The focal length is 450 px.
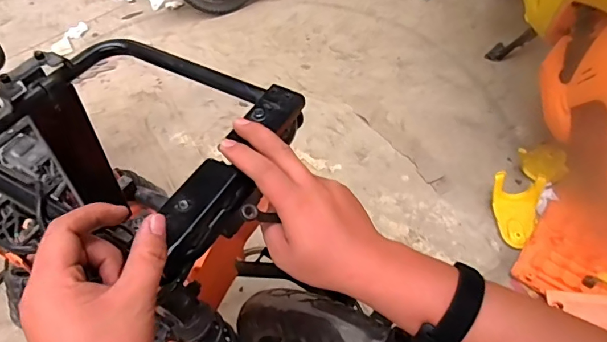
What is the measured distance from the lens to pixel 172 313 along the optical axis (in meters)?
0.403

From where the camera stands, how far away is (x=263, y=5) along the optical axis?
1.934 meters

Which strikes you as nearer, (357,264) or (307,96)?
(357,264)

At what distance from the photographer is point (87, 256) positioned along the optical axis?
12.04 inches

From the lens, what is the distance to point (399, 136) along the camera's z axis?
132.1 cm

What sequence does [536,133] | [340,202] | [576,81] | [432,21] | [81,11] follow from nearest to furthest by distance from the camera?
1. [340,202]
2. [576,81]
3. [536,133]
4. [432,21]
5. [81,11]

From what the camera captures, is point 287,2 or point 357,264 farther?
point 287,2

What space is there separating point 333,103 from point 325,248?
43.66 inches

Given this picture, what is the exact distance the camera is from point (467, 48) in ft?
5.396

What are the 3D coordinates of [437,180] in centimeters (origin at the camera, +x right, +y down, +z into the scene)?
(36.1, 2.7, 119.9)

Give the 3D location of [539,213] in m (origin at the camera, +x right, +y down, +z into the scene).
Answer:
(0.612, 0.110, 1.155)

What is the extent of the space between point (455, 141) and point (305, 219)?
1.051 m

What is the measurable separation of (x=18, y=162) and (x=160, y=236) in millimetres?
745

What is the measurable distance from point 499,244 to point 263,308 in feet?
2.295

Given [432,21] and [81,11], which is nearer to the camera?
[432,21]

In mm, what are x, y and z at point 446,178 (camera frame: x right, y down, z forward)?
(386, 19, 1201)

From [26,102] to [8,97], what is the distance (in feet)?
0.052

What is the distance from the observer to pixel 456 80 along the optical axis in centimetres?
148.6

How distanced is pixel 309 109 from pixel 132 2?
1185 mm

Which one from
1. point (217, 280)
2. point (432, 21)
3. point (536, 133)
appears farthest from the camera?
point (432, 21)

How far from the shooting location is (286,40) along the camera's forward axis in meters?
1.727

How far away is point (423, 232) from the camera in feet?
3.574

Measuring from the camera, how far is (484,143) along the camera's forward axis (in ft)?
4.256
